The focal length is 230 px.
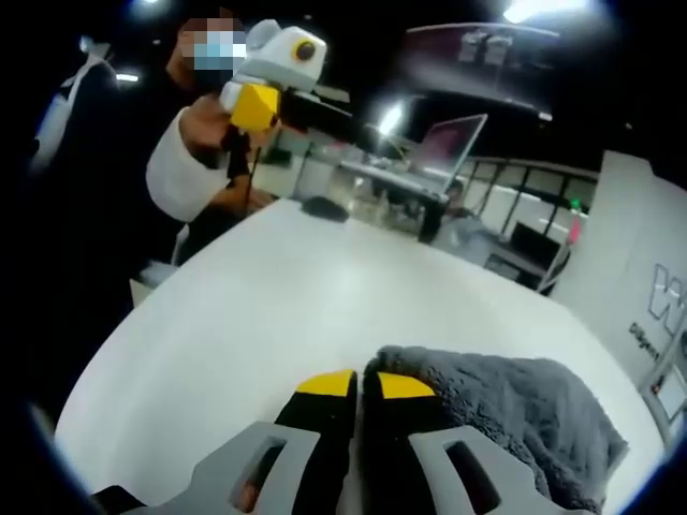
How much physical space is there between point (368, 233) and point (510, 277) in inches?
85.47

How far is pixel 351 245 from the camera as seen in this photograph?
14.44 inches

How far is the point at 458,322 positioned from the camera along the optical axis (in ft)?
0.856

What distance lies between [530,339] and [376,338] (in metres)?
0.297

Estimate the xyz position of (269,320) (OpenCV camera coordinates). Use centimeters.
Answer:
(-6.7, 4.0, 16.1)

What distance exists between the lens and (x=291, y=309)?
18.2cm

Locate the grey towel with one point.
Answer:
(505, 413)

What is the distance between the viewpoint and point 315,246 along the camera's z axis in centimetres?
31.2

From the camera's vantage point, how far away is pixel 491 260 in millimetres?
1889

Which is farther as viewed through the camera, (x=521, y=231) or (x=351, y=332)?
(x=521, y=231)

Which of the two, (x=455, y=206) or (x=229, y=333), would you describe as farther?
(x=455, y=206)

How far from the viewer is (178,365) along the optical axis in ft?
0.305

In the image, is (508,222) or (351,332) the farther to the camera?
(508,222)

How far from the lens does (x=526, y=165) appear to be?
320.7 cm

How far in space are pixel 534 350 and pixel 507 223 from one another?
14.245ft

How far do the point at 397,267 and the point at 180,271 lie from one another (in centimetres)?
29.3

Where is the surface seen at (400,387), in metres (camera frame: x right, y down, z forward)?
(0.019, 0.052, 0.088)

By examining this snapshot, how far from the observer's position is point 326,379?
9.4 centimetres
